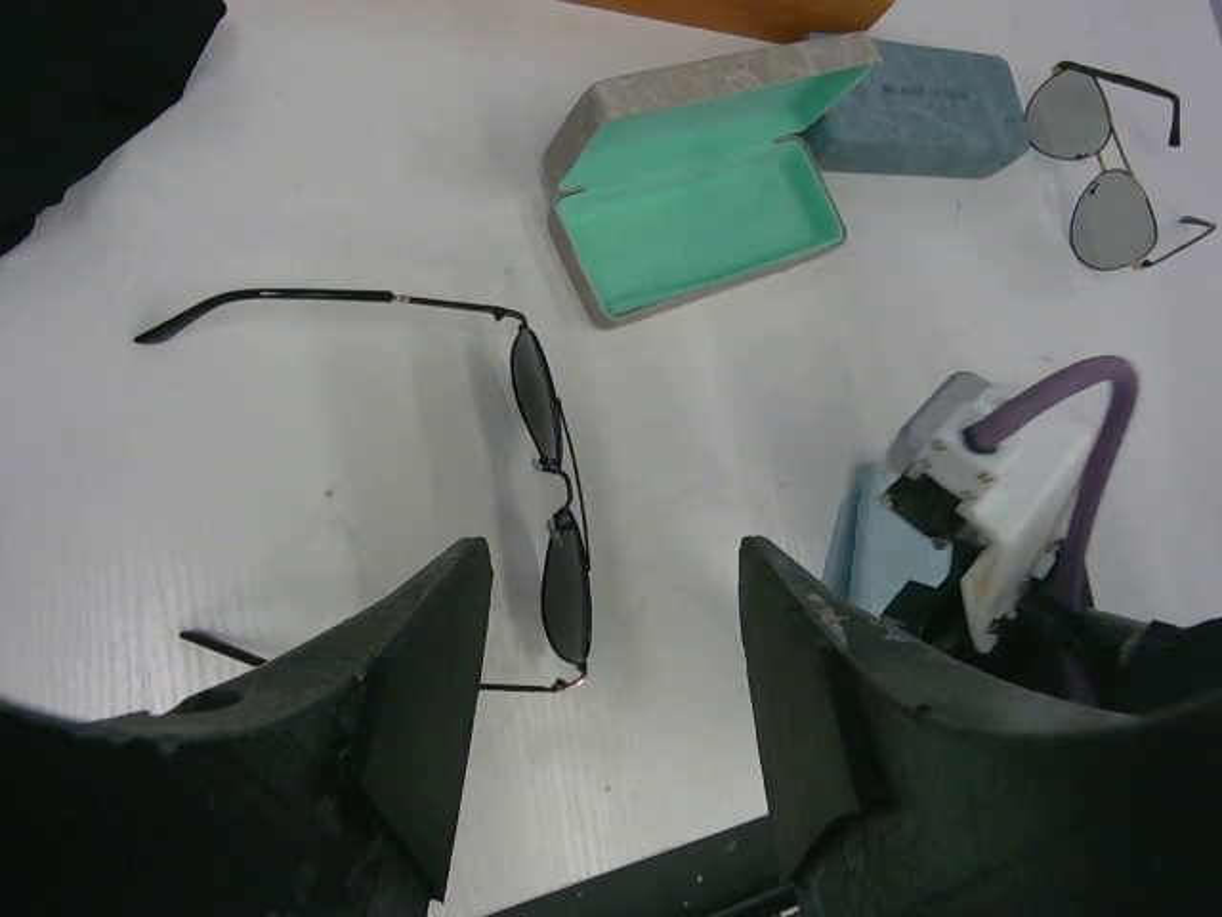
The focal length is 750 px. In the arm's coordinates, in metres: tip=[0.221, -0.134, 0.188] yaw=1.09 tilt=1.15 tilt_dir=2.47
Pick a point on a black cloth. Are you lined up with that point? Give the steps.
Black cloth: at (90, 67)
Going straight down, the gripper lands at: (451, 596)
Gap right in the picture ≈ -0.146 m
Gap up in the picture ≈ 0.187 m
Picture right, in the arm's axes = (cos(yaw), sin(yaw)) = (cos(1.09), sin(1.09)) = (0.462, 0.887)
Picture up, in the arm's axes = (-sin(yaw), cos(yaw)) = (-0.887, 0.462)
Move = gap right × picture right + gap up × picture up = -0.146 × (0.462, 0.887) + 0.187 × (-0.887, 0.462) = (-0.233, -0.043) m
Target = tip + move = (0.221, -0.134) + (-0.233, -0.043) = (-0.012, -0.177) m
Distance to move = √((-0.233)² + (-0.043)²) = 0.237 m
Lined up (within 0.02 m)? 0.237 ≥ 0.02, so no
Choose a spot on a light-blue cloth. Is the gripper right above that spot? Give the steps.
Light-blue cloth: at (875, 553)
Going straight down, the gripper lands at: (451, 596)
Gap right in the picture ≈ 0.221 m
Gap up in the picture ≈ 0.025 m
Picture right, in the arm's axes = (cos(yaw), sin(yaw)) = (cos(1.09), sin(1.09)) = (0.462, 0.887)
Picture up, in the arm's axes = (-sin(yaw), cos(yaw)) = (-0.887, 0.462)
Move = gap right × picture right + gap up × picture up = 0.221 × (0.462, 0.887) + 0.025 × (-0.887, 0.462) = (0.080, 0.208) m
Target = tip + move = (0.221, -0.134) + (0.080, 0.208) = (0.301, 0.074) m
Distance to move = √(0.080² + 0.208²) = 0.223 m
Lined up (within 0.02 m)? 0.223 ≥ 0.02, so no
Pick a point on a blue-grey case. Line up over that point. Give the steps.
Blue-grey case: at (940, 113)
Going straight down, the gripper lands at: (451, 596)
Gap right in the picture ≈ 0.260 m
Gap up in the picture ≈ 0.276 m
Picture right, in the arm's axes = (cos(yaw), sin(yaw)) = (cos(1.09), sin(1.09)) = (0.462, 0.887)
Picture up, in the arm's axes = (-sin(yaw), cos(yaw)) = (-0.887, 0.462)
Move = gap right × picture right + gap up × picture up = 0.260 × (0.462, 0.887) + 0.276 × (-0.887, 0.462) = (-0.125, 0.358) m
Target = tip + move = (0.221, -0.134) + (-0.125, 0.358) = (0.096, 0.224) m
Distance to move = √((-0.125)² + 0.358²) = 0.379 m
Already lined up (within 0.02 m)? 0.379 ≥ 0.02, so no
